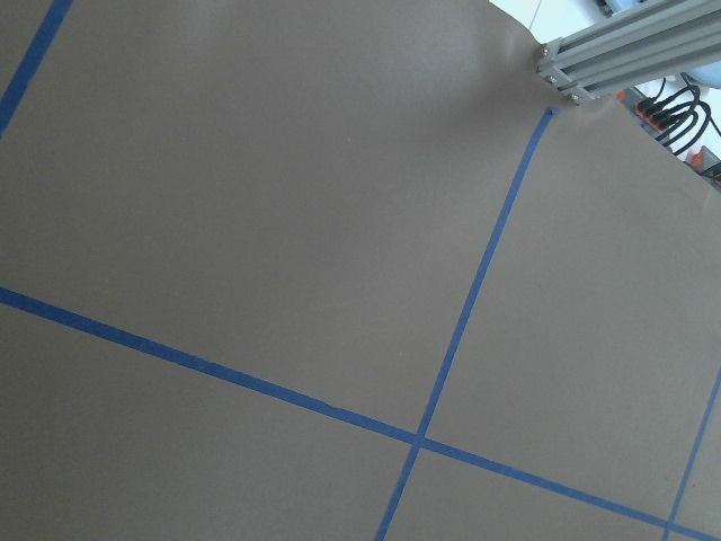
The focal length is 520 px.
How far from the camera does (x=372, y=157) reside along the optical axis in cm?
45.1

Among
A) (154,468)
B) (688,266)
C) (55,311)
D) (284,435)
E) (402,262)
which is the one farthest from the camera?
(688,266)

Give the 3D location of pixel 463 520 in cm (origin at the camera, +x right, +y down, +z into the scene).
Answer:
(10.0, 24.2, 51.4)

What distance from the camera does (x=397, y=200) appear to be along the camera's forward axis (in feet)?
1.519

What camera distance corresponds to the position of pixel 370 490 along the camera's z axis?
0.469 meters

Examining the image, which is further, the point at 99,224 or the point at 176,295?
the point at 176,295

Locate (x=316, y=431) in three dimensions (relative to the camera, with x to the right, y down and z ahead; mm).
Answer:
(-38, 134, 446)

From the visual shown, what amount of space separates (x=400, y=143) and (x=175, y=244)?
20.8cm

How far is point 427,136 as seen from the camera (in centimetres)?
47.1

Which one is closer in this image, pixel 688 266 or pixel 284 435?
pixel 284 435

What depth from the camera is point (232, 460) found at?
0.418 metres

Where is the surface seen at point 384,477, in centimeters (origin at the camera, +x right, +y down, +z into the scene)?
(2.1, 18.5, 47.5)

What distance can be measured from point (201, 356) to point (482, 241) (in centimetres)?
27.6

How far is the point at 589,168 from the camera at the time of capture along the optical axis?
0.551 m

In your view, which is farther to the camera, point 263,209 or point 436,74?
point 436,74

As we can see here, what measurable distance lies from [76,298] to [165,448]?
12.9cm

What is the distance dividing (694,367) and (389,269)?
1.443ft

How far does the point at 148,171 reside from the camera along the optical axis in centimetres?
38.1

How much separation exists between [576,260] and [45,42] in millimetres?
504

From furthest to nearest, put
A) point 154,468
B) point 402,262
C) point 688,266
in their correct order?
point 688,266 > point 402,262 > point 154,468

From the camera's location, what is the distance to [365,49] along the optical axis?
44.2 centimetres

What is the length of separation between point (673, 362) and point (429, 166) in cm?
40.0

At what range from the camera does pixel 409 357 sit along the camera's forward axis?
47.8 cm
